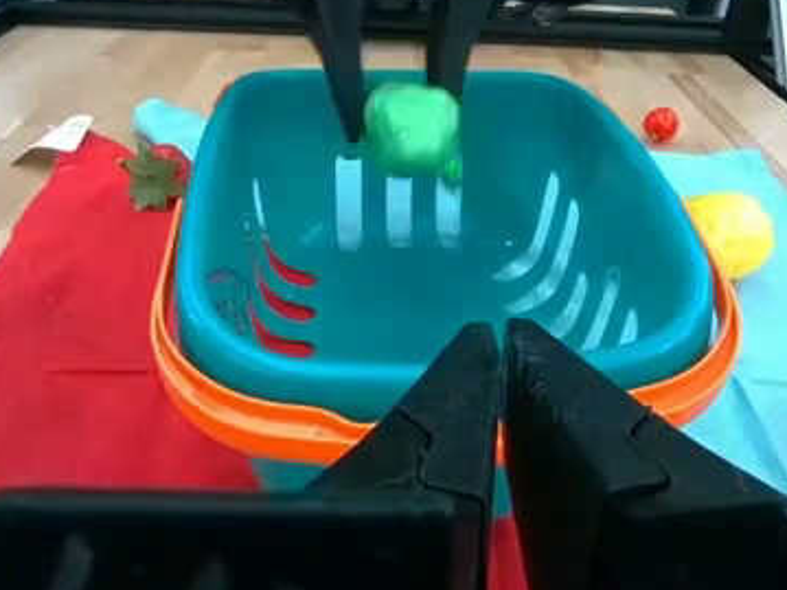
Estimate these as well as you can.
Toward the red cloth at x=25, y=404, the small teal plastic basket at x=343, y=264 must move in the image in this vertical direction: down.
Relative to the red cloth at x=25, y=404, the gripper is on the right.
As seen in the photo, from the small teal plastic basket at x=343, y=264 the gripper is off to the right.
